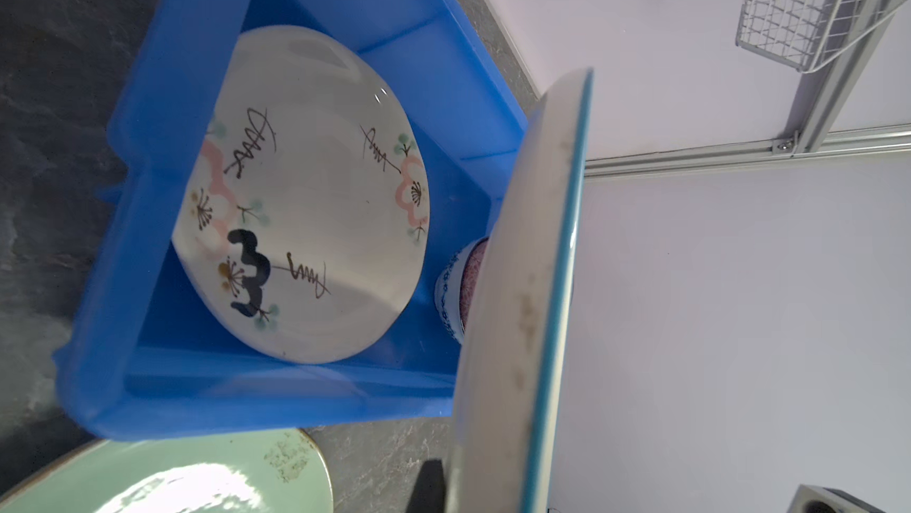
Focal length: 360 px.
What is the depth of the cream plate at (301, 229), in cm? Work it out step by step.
Actual size ≈ 19.2 cm
Opposite edges: (261, 351), (362, 61)
Size in pixels = sqrt((362 - 261)^2 + (351 - 61)^2) = 307 px
Depth = focal length * actual size / size in pixels = 360 * 19.2 / 307 = 22.5 cm
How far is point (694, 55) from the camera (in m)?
0.515
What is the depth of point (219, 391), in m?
0.131
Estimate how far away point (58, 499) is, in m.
0.148
